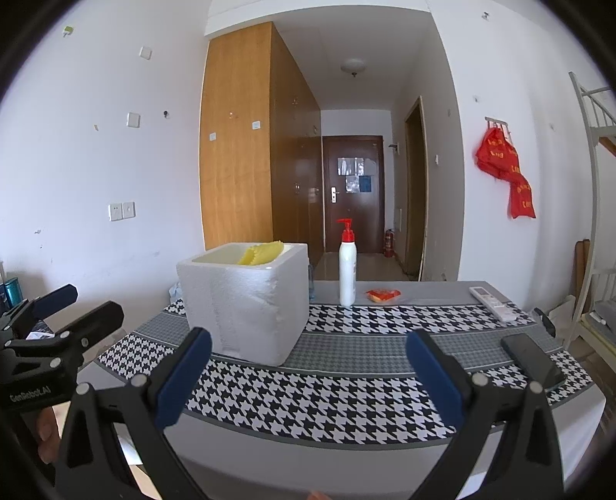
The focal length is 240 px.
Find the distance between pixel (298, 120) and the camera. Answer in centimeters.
approx. 215.8 cm
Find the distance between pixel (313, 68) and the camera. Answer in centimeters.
approx. 204.8 cm
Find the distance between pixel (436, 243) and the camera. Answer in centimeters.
approx. 176.5 cm
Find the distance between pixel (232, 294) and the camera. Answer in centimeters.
approx. 31.9 cm
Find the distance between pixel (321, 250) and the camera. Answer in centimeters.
approx. 386.8 cm
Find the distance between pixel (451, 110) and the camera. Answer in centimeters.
approx. 113.6 cm
